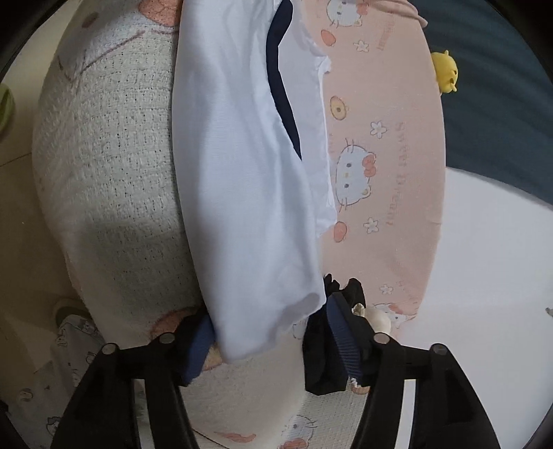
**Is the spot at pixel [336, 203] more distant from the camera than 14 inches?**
Yes

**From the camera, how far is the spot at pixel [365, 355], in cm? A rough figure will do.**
6 centimetres.

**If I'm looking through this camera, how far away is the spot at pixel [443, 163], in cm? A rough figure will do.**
Somewhere near 50 centimetres.

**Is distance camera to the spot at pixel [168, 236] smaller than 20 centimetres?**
Yes

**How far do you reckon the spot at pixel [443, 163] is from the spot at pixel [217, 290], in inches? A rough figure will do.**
That's roughly 30 inches.

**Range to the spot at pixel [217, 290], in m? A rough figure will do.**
Roughly 0.09 metres.

